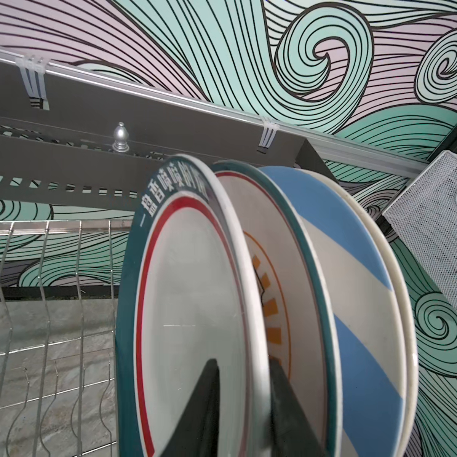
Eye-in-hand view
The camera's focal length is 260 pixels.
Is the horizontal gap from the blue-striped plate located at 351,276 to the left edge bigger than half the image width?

Yes

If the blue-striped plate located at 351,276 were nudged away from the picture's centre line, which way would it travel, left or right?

Right

